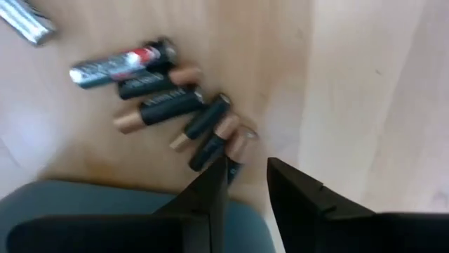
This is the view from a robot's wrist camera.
Straight-line distance, gripper fingertips to the silvery battery seen at x=25, y=18?
1) 0.014 m
2) 0.058 m
3) 0.117 m
4) 0.029 m
3) 0.117 m
What's the left-right separation from the fingertips to the small battery seen at x=123, y=66?
1) 0.057 m left
2) 0.057 m right
1) 0.057 m left
camera image wise should i go up or down to be aiming at the small battery seen at x=123, y=66
1) down
2) up
2) up
How far forward, along the gripper's axis, is the small battery seen at x=123, y=66 from the tips of the jaws (m)?
0.011 m
